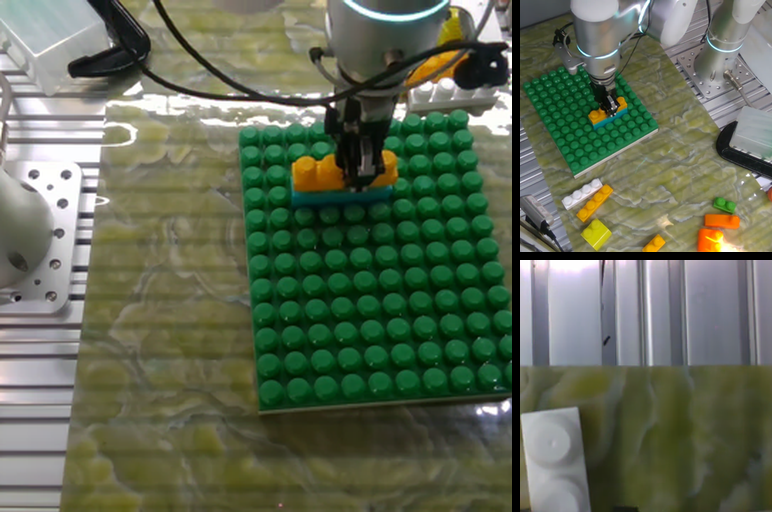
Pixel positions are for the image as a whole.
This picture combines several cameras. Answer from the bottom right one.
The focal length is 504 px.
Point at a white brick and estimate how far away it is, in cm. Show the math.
Pixel: (557, 466)
Opposite edges: (526, 476), (586, 469)
Size in pixels = sqrt((586 - 526)**2 + (476 - 469)**2) = 60 px
Actual size ~ 3.0 cm
Depth = focal length * actual size / size in pixels = 504 * 3.0 / 60 = 25.2 cm
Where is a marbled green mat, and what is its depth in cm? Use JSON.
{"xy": [755, 442], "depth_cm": 28.5}
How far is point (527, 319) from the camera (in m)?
0.289
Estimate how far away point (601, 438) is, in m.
0.284
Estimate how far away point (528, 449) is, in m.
0.255
